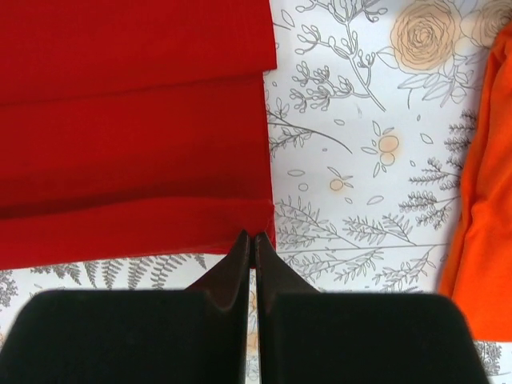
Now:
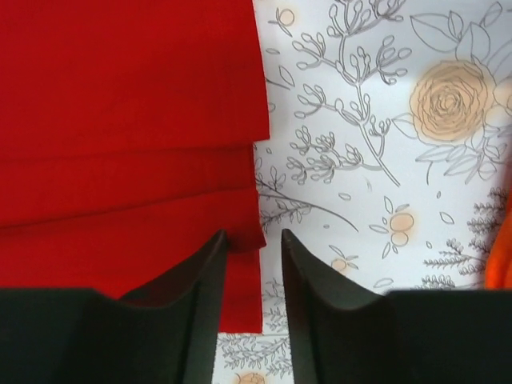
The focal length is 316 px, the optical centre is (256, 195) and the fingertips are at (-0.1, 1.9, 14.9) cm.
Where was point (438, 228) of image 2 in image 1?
[420, 148]
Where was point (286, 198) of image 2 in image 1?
[290, 126]
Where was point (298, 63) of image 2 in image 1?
[297, 7]
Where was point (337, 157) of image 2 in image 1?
[331, 87]
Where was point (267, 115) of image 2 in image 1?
[274, 47]
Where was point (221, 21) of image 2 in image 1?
out of view
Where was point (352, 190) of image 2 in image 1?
[345, 116]
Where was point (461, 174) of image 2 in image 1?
[436, 99]
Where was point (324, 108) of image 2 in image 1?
[319, 45]
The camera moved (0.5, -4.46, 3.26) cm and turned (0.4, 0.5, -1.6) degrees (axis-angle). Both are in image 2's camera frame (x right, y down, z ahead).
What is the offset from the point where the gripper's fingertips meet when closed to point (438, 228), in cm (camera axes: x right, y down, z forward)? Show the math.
Same point in image 1: (420, 148)
Lens distortion: small
Corrected for the turn = (420, 148) rotated by (-0.4, -0.5, 1.6) degrees = (418, 155)
Shift in y = 155 - 228 = -73 px
Pixels from centre = 155 - 195 = -40 px
Depth = (focal length * move down - pixels from centre * move ahead) / shift = (316 * (-4.46) - (-40) * 3.26) / (-73) = (-1409.36 - (-130.4)) / (-73) = -1278.96 / (-73) = 17.5 cm
Right of the camera = (x - centre x) * depth / focal length = (438 - 256) * 17.5 / 316 = 10.1 cm
Down from the camera = (y - centre y) * depth / focal length = (228 - 195) * 17.5 / 316 = 1.8 cm
From the fingertips = (right, down, depth) - fingertips = (10.1, 1.8, 17.5) - (-0.1, 1.9, 14.9) = (10.2, -0.1, 2.6) cm
Between the fingers? no
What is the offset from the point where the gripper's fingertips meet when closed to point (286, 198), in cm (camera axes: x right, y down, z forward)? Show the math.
Same point in image 1: (290, 126)
Lens distortion: small
Corrected for the turn = (290, 126) rotated by (-0.4, -0.5, 1.6) degrees = (289, 129)
Shift in y = 129 - 198 = -69 px
Pixels from centre = 129 - 195 = -66 px
Depth = (focal length * move down - pixels from centre * move ahead) / shift = (316 * (-4.46) - (-66) * 3.26) / (-69) = (-1409.36 - (-215.16)) / (-69) = -1194.2 / (-69) = 17.3 cm
Right of the camera = (x - centre x) * depth / focal length = (286 - 256) * 17.3 / 316 = 1.6 cm
Down from the camera = (y - centre y) * depth / focal length = (198 - 195) * 17.3 / 316 = 0.2 cm
From the fingertips = (right, down, depth) - fingertips = (1.6, 0.2, 17.3) - (-0.1, 1.9, 14.9) = (1.7, -1.7, 2.4) cm
Between the fingers? no
